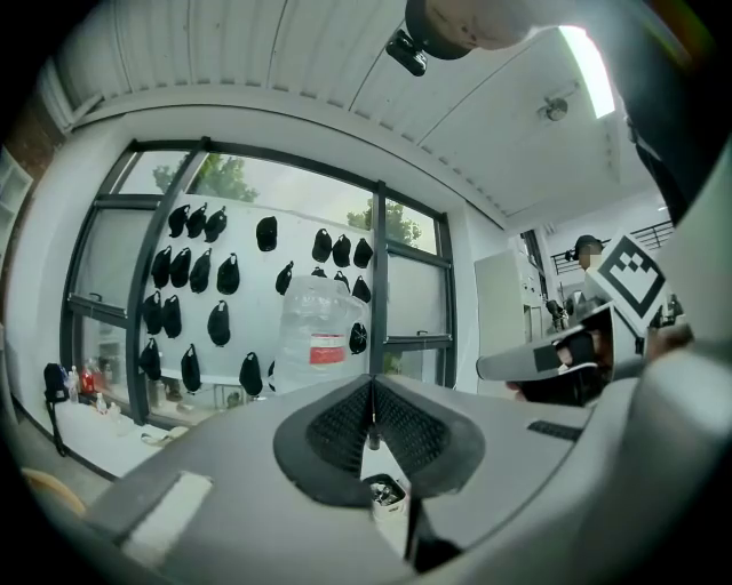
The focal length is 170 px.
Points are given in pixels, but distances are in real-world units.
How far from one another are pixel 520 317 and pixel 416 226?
1.316 meters

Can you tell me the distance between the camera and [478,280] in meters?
1.485

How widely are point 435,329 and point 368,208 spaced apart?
1.314 m

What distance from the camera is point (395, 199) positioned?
1639 millimetres

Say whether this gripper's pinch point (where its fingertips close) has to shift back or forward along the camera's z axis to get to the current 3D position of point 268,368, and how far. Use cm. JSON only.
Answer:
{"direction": "forward", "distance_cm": 84.6}

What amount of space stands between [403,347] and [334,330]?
36.72 inches

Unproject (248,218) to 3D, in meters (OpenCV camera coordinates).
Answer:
(-0.852, -0.512, 1.025)

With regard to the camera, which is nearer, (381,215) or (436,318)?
(381,215)

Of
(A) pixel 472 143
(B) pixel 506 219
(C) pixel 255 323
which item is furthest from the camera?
(B) pixel 506 219

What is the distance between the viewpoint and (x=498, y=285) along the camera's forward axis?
1302mm

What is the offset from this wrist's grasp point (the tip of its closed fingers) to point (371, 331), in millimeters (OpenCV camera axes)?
(8, 257, 1161)

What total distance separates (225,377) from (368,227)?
5.111 feet

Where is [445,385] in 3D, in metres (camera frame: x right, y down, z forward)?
(0.809, 1.009, 1.604)

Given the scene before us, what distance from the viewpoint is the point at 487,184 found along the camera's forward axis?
167.5 cm

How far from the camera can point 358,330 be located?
1.232 meters

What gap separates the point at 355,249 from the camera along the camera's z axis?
53.05 inches

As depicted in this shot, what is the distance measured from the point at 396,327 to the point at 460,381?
0.877 metres

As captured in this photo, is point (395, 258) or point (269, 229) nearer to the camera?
point (269, 229)

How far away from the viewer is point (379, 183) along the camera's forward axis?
1.520 meters

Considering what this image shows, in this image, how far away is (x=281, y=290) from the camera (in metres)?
1.063

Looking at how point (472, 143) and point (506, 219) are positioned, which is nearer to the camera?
point (472, 143)

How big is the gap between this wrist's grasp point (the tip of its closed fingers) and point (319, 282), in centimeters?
50.4

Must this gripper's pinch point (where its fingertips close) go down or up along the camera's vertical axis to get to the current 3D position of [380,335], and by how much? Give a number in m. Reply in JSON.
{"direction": "down", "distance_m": 0.281}

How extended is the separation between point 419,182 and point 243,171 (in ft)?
5.260

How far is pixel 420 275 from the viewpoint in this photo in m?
1.593

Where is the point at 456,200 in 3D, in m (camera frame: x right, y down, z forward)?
(1.003, -1.034, 1.714)

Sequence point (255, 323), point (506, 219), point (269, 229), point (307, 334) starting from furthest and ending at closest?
point (506, 219)
point (269, 229)
point (255, 323)
point (307, 334)
